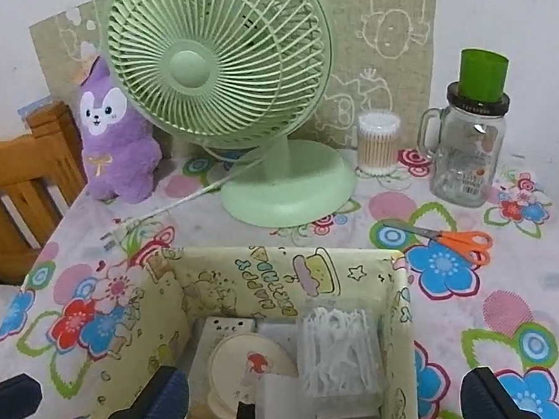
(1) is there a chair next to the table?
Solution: Yes, a wooden one.
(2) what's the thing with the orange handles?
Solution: A pair of scissors.
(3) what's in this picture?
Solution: A table with a floral cloth holds a pale green fan, a purple plush toy, a container of cotton swabs, a glass mug jar, scissors and an open box of small items.
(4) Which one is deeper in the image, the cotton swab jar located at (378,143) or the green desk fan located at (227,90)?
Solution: It's the cotton swab jar.
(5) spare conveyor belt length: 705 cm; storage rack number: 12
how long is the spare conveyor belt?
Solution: The spare conveyor belt is 705 cm long.
